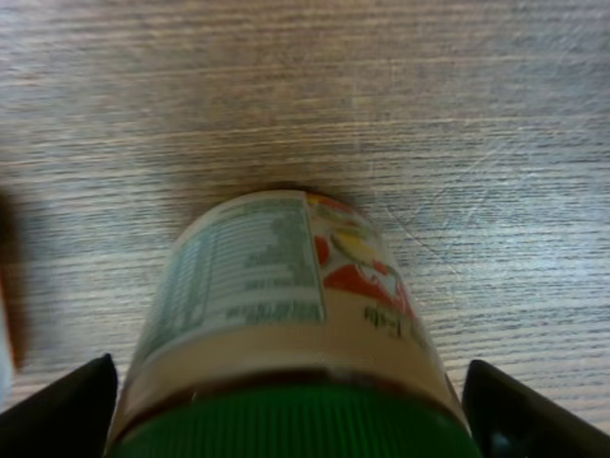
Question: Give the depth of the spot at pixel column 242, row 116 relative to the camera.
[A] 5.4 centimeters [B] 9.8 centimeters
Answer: B

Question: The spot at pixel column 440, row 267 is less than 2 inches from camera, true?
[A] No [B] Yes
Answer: A

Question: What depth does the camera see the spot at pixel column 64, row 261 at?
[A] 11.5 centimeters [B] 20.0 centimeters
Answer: A

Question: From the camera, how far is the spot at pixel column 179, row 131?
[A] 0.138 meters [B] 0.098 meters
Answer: B

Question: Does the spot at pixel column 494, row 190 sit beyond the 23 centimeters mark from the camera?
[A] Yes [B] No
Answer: B

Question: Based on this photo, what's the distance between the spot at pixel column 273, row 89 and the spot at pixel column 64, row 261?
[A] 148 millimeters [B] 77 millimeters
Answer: B

